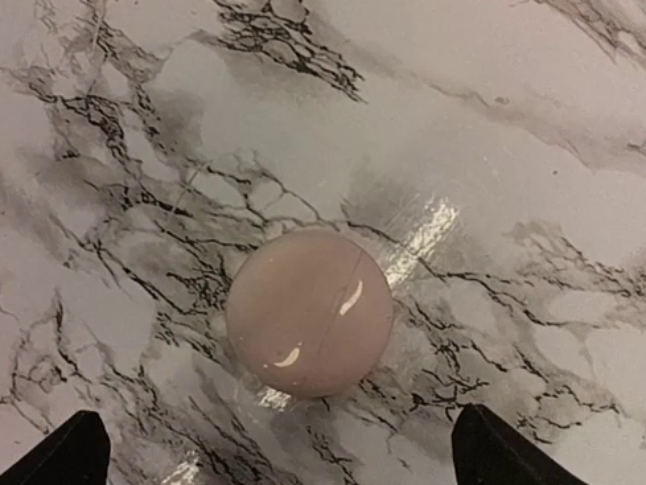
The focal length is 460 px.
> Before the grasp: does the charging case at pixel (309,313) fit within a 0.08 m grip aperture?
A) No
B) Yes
B
